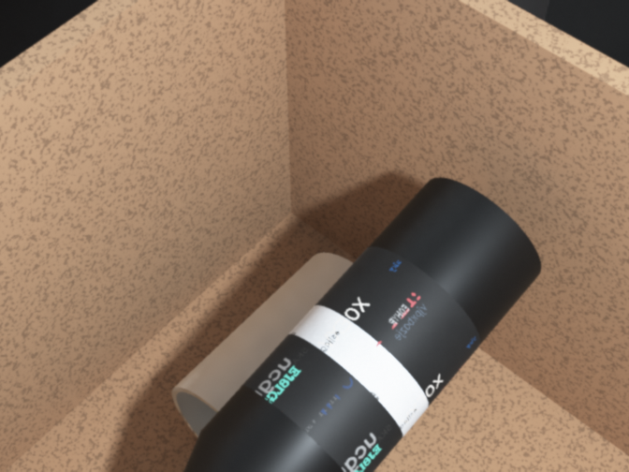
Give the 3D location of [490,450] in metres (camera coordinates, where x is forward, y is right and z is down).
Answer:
(0.510, 0.088, 0.108)

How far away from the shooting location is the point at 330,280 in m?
0.489

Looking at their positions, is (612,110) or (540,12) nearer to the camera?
(612,110)

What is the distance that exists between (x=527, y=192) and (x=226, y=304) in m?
0.198

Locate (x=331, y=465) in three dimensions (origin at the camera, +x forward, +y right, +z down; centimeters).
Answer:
(36.7, 0.6, 8.3)

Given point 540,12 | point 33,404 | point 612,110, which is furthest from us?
point 33,404

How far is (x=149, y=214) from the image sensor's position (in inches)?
18.65

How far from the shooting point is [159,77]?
42.0 centimetres

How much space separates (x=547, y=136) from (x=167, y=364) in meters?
0.244

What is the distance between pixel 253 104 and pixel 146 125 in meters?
0.074

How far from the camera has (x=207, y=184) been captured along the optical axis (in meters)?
0.500

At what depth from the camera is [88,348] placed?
1.640ft

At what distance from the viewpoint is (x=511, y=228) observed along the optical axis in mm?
394

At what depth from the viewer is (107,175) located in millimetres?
430

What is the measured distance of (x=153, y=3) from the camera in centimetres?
39.0

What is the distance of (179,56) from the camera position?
1.385 ft

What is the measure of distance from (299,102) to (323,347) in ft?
0.560

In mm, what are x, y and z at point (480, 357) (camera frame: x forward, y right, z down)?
(540, 88, 64)

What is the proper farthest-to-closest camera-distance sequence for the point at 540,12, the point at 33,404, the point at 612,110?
the point at 33,404 → the point at 540,12 → the point at 612,110

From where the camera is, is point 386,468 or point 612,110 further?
point 386,468

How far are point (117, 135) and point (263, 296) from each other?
169 mm

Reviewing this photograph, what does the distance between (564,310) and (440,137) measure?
0.326ft
